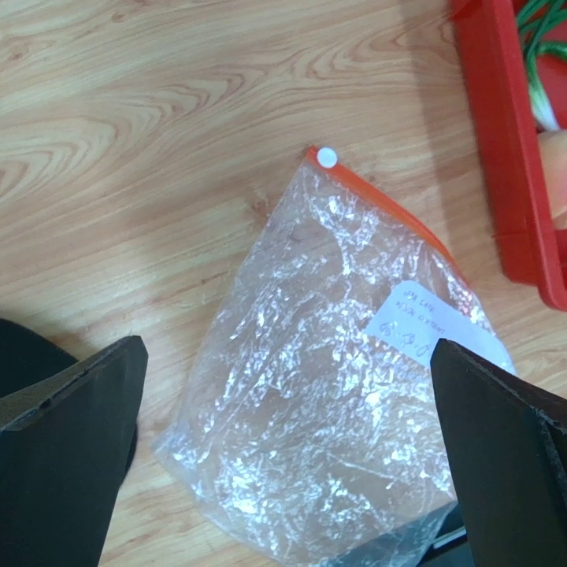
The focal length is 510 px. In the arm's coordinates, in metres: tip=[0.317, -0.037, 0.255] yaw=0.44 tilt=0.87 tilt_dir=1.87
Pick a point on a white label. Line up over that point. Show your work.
White label: pixel (415, 320)
Where the gripper would land: (239, 306)
Error right in the picture ≈ 0.138 m
Error up in the picture ≈ -0.010 m
Picture right, in the arm's axes = (cos(yaw), sin(yaw)) = (cos(0.44), sin(0.44)) = (0.905, 0.426)
Picture up, in the arm's axes = (-sin(yaw), cos(yaw)) = (-0.426, 0.905)
Move = error right * picture right + error up * picture up = 0.138 * (0.905, 0.426) + (-0.010) * (-0.426, 0.905) = (0.129, 0.050) m
New position = tip + move = (0.317, -0.037) + (0.129, 0.050) = (0.446, 0.013) m
Length of the move = sqrt(0.129^2 + 0.050^2) = 0.138 m
Lined up before moving (within 0.02 m)? 0.138 >= 0.02, so no
